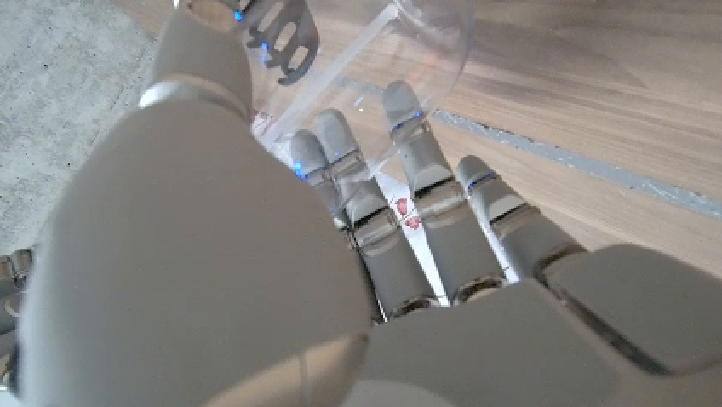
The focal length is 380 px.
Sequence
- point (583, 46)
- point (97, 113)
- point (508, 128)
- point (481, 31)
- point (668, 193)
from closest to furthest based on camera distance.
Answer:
1. point (583, 46)
2. point (481, 31)
3. point (668, 193)
4. point (508, 128)
5. point (97, 113)

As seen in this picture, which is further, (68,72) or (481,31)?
(68,72)

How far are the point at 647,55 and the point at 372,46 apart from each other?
0.096 metres

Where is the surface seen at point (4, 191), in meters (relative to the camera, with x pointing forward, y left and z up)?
(0.651, 0.646, 0.020)

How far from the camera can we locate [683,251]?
0.842ft

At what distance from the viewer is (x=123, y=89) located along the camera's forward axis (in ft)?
2.399

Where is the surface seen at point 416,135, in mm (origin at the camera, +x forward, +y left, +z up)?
(142, -20, 23)

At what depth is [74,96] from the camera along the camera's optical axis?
0.677 m

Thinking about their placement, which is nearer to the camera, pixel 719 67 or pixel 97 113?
pixel 719 67

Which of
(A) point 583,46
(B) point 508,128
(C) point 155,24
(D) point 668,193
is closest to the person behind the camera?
(A) point 583,46

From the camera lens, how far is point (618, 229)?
11.14 inches

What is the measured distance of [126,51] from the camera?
0.715 m

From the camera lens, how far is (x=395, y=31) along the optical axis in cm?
14.4

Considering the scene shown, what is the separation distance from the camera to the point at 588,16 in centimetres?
14.0

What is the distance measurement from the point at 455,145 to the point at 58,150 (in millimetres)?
748

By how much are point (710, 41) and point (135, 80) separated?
85.0 cm

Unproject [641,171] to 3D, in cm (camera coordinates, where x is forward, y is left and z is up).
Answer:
(20.4, -14.3, 1.5)

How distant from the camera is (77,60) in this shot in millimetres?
665

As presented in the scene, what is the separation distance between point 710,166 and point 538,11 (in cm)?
10.0

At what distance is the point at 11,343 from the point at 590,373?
9.16 inches

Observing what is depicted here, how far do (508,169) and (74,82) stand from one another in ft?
2.485

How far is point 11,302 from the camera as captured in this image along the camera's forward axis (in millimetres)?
180

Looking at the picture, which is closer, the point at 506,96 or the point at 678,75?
the point at 678,75
